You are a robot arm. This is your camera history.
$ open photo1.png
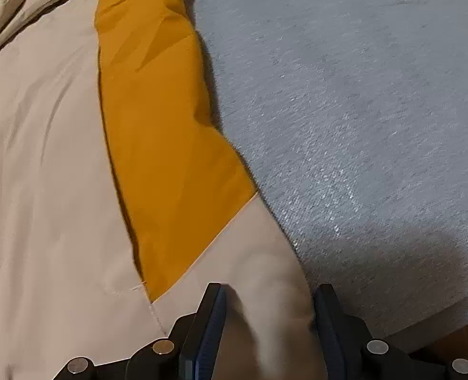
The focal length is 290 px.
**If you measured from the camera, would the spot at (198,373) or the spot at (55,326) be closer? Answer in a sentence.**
Measured from the camera, the closer of the spot at (198,373) and the spot at (55,326) is the spot at (198,373).

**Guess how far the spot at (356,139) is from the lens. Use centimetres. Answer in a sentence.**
The scene depth at the spot at (356,139) is 13.5 cm.

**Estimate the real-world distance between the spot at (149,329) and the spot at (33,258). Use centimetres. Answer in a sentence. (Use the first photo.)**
The segment joining the spot at (149,329) and the spot at (33,258) has a length of 9.3 cm.

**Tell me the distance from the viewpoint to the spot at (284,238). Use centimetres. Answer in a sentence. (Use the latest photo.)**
Relative to the camera, the spot at (284,238) sits at a depth of 12.4 cm.

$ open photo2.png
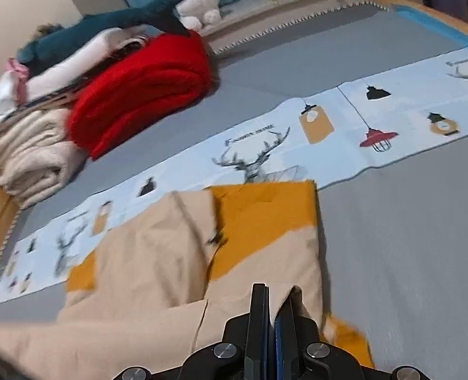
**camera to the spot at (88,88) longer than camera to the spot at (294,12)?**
No.

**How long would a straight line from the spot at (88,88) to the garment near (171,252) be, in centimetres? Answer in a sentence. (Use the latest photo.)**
As the crow flies, the spot at (88,88) to the garment near (171,252) is 77.1 cm.

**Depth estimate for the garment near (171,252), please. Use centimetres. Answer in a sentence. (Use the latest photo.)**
The range from the camera to the garment near (171,252) is 44.4 cm.

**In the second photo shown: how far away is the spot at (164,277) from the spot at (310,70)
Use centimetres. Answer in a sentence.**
The distance of the spot at (310,70) from the spot at (164,277) is about 66.5 cm.

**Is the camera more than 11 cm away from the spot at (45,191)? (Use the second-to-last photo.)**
Yes.

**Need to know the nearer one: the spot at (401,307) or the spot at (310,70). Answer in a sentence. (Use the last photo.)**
Comparing the spot at (401,307) and the spot at (310,70), the smaller distance from the camera belongs to the spot at (401,307).

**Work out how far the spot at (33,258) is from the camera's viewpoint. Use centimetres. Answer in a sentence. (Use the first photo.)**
Relative to the camera, the spot at (33,258) sits at a depth of 14.8 cm.

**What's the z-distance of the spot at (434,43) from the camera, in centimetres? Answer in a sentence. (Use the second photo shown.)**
Seen from the camera, the spot at (434,43) lies at a depth of 60.7 cm.

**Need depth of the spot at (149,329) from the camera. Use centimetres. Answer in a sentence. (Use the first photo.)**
Seen from the camera, the spot at (149,329) lies at a depth of 12.1 cm.

